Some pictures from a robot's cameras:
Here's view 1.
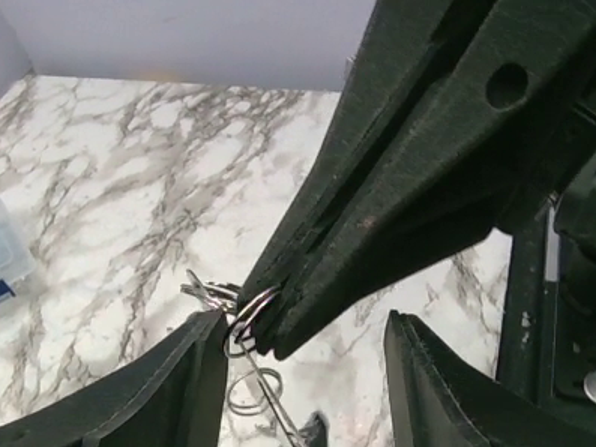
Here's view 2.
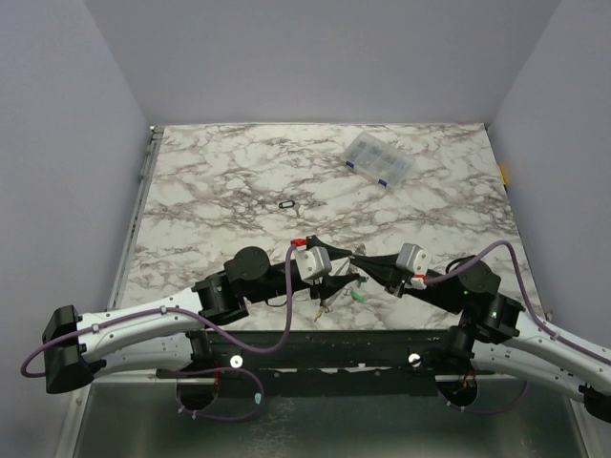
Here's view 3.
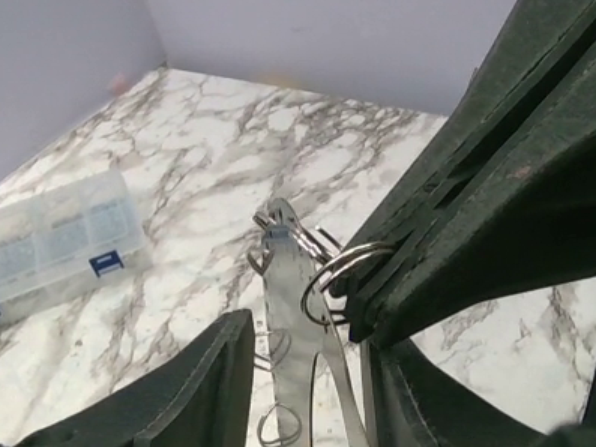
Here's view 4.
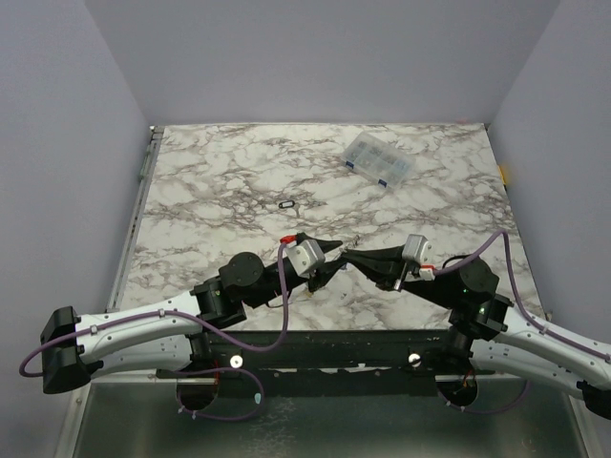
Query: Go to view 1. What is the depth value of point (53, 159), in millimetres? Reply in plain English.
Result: Estimated at 725 mm.
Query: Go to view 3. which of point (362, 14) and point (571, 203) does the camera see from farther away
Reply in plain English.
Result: Point (362, 14) is the more distant one.
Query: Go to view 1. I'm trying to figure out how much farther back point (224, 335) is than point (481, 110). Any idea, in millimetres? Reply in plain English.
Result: Estimated 21 mm.
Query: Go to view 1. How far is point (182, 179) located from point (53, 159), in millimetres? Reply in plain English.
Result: roughly 180 mm
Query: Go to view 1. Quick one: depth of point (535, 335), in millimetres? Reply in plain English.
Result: Around 456 mm.
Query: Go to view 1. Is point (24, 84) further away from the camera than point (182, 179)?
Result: yes
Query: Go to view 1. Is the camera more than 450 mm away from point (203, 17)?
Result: yes
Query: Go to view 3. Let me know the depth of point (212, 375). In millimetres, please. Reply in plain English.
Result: Somewhere near 103 mm.
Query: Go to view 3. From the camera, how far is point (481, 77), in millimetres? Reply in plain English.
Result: 114 mm.
